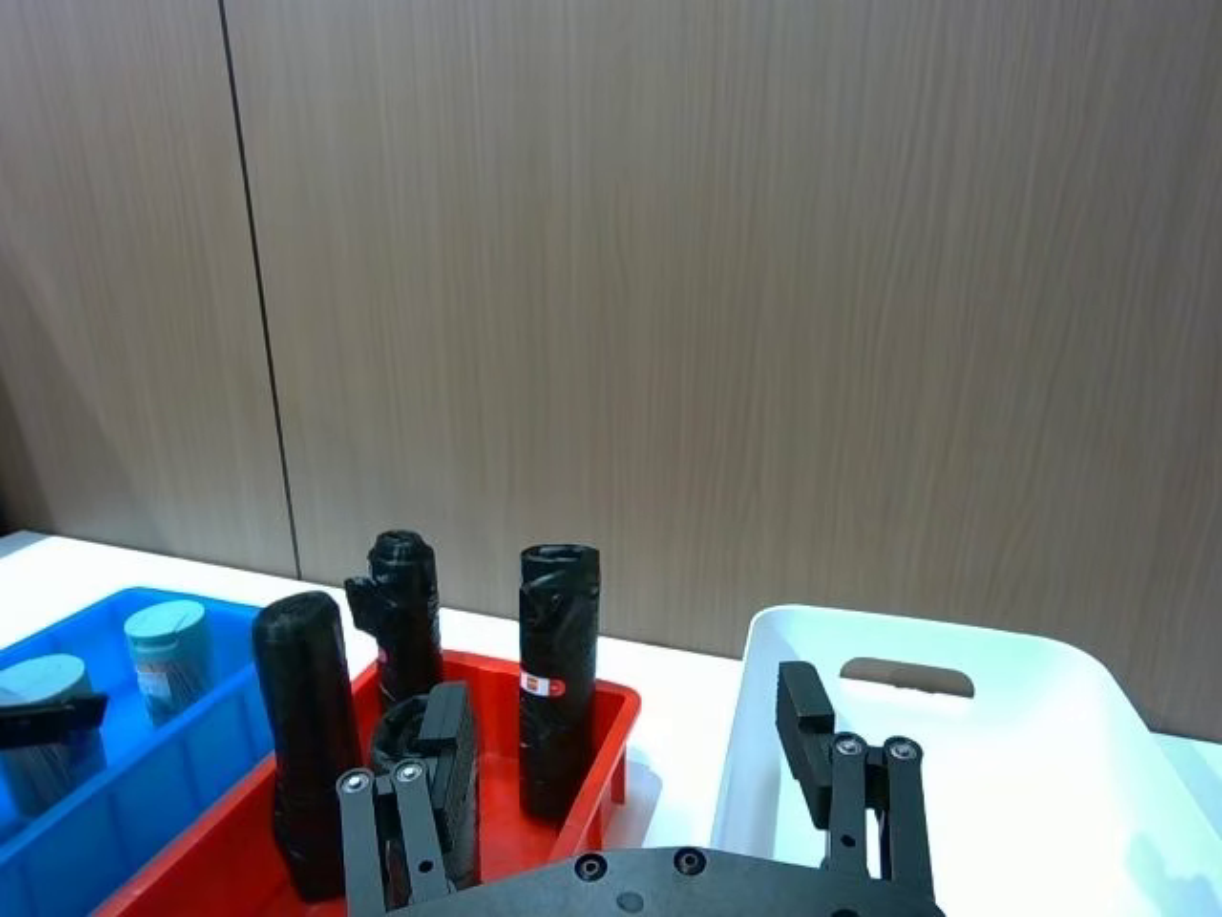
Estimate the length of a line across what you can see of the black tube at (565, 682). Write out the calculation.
Physical size ~ 4.1 cm
Edge pixels: (520, 682), (592, 682)
Size in the image = 592 - 520 = 72 px
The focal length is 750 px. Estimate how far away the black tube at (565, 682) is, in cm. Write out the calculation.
Distance from the camera = focal length * physical size / size in the image = 750 * 4.1 / 72 = 42.7 cm
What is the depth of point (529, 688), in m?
0.428
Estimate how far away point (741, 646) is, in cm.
61.8
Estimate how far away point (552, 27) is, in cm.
52.0
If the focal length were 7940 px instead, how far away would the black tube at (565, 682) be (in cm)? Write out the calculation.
Distance from the camera = focal length * physical size / size in the image = 7940 * 4.1 / 72 = 452.1 cm
